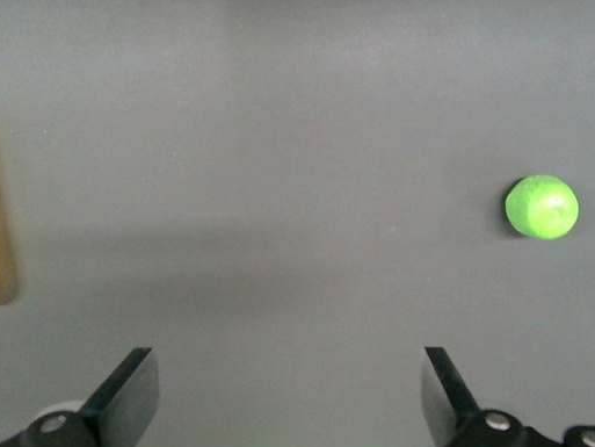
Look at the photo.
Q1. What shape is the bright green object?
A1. Roughly round, like a ball

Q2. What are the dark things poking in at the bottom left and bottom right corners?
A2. They are the two fingers of the gripper.

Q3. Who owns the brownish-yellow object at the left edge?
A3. Can't tell from the photo

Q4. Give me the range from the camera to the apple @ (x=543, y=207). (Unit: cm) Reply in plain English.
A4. Maybe 49 centimeters.

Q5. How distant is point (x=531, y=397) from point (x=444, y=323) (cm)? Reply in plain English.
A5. The distance is about 17 centimeters.

